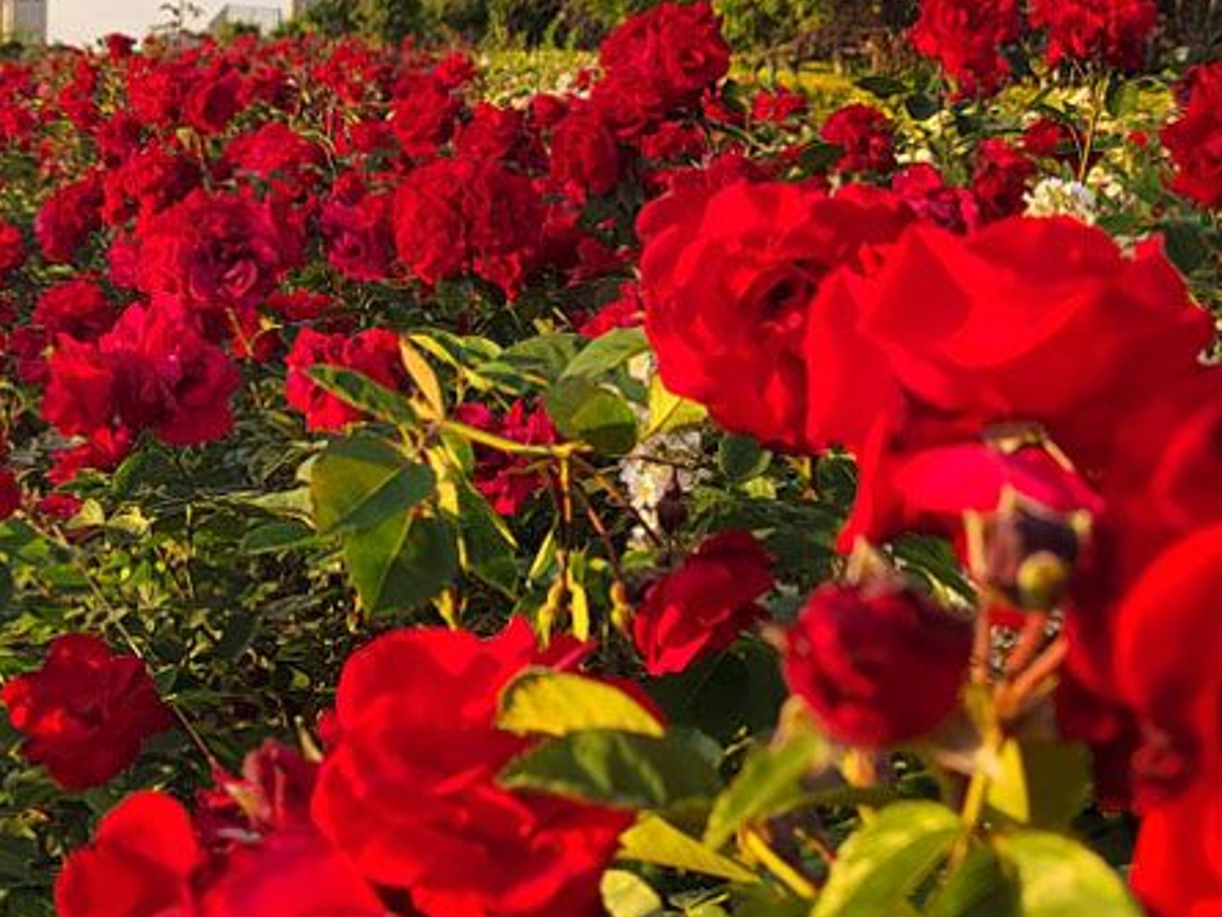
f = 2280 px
The rose bud seen at (876, 662) is at a depth of 0.40 m.
The distance from the camera to the red rose seen at (1000, 337) is 0.43 m.
The camera is separated from the green leaf seen at (615, 769) by 0.46 m.
In this image, the depth of the spot at pixel (378, 777) is roughly 0.47 m.
From where the picture was taken, the spot at pixel (584, 766) is about 0.45 m away.
From where the picture was taken, the spot at pixel (1044, 835) is about 0.42 m away.
Along the camera's viewing axis, the spot at pixel (1008, 742) is 0.41 m out.
